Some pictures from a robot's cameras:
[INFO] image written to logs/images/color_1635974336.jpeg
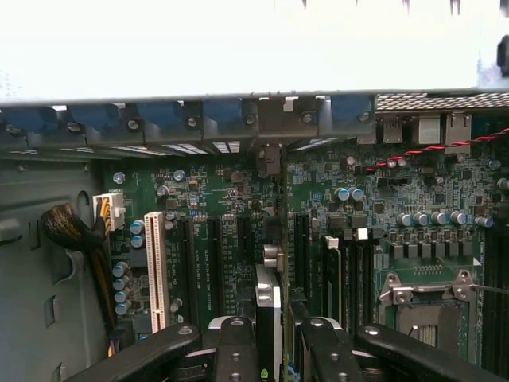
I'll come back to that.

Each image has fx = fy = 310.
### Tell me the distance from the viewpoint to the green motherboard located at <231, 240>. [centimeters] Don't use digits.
twenty-two centimetres

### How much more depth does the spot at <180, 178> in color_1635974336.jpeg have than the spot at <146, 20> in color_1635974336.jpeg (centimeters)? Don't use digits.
fifteen centimetres

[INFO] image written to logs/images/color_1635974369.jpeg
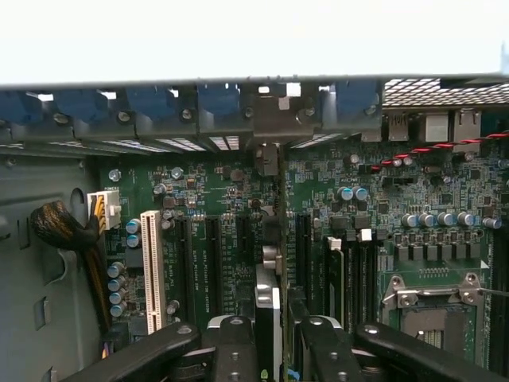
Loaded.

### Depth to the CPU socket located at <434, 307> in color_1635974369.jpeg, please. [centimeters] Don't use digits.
twenty-two centimetres

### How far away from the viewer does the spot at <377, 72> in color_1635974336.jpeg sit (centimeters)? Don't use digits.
seven centimetres

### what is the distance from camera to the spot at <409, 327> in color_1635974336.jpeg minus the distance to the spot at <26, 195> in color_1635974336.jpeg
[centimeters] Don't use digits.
nine centimetres

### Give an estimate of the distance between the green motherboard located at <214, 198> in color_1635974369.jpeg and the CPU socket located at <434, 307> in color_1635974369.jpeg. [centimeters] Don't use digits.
eighteen centimetres

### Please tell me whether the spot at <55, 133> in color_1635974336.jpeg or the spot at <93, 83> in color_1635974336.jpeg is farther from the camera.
the spot at <55, 133> in color_1635974336.jpeg

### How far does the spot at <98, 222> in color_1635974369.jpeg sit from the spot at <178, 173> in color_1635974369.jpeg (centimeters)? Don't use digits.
six centimetres

